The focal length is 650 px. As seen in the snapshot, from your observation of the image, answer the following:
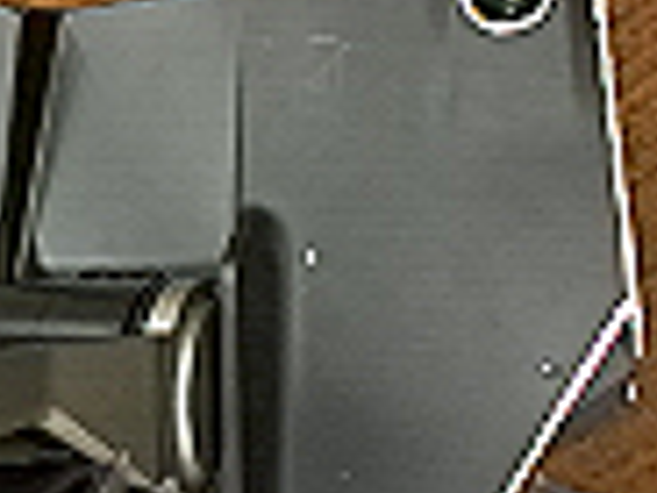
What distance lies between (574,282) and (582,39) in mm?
147

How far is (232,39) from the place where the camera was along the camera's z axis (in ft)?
1.535

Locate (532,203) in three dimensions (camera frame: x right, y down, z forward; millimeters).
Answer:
(119, -26, 407)

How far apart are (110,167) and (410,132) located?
0.226 meters

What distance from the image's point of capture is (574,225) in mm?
403

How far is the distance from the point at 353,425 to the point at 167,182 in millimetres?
213

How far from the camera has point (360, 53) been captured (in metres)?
0.428

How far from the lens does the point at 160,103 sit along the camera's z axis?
1.559ft

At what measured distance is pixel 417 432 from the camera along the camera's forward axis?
1.293 ft

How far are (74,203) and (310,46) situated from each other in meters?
0.215

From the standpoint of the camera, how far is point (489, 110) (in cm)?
41.5

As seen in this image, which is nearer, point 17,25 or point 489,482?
point 489,482

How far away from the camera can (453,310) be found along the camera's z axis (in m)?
0.403

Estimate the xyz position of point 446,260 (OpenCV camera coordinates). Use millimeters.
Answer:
(69, 8, 407)

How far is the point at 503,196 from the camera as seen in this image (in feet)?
1.341

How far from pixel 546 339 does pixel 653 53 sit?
16.08 inches

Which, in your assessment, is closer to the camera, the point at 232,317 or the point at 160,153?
the point at 232,317

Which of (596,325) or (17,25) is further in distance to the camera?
(17,25)

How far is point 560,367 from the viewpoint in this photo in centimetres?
39.3

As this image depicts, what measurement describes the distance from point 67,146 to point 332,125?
0.712 ft

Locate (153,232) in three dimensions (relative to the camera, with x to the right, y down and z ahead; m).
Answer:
(-0.127, -0.010, 0.457)
